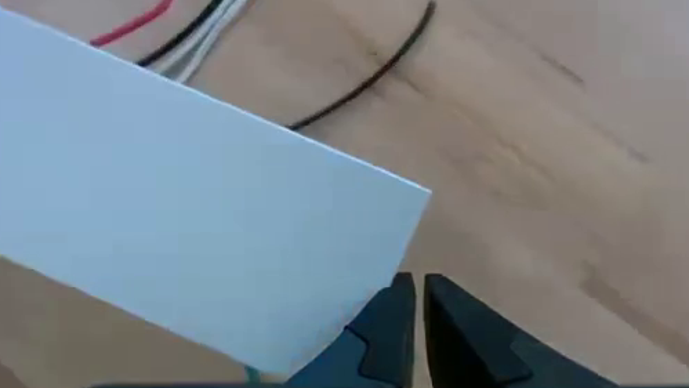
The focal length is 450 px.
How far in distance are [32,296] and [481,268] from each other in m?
0.150

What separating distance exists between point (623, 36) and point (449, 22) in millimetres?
55

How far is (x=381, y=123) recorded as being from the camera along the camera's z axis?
145 millimetres

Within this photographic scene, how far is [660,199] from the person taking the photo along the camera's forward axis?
13.0 centimetres

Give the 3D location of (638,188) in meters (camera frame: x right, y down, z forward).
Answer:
(0.091, -0.002, 0.132)

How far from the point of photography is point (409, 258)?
0.459ft

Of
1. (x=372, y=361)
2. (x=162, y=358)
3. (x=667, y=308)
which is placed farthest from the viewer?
(x=162, y=358)

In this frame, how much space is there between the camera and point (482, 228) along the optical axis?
0.451 feet

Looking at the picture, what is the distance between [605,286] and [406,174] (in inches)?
2.78

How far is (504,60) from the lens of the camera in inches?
5.56

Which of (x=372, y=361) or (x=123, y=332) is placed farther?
(x=123, y=332)

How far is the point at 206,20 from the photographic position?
0.157 metres

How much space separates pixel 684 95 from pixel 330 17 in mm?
115

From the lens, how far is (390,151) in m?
0.144

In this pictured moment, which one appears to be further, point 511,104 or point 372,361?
point 511,104

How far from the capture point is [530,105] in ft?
0.455

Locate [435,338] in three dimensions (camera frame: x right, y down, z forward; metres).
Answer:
(0.018, 0.029, 0.087)
